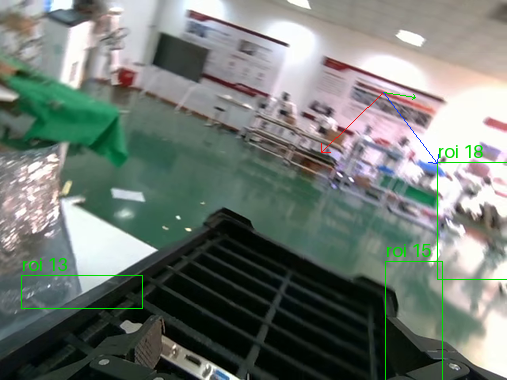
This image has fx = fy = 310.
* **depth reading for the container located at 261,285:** 1.5 feet.
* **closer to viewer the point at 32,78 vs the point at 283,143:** The point at 32,78.
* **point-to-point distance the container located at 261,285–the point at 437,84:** 22.2 feet.
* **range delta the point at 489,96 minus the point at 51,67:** 9.5 feet.
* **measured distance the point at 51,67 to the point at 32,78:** 3.6 feet.
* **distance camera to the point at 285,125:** 21.2 feet.
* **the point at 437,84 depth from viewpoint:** 19.2 feet.
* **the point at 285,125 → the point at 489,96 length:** 12.4 feet.
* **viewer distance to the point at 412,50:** 19.4 feet.
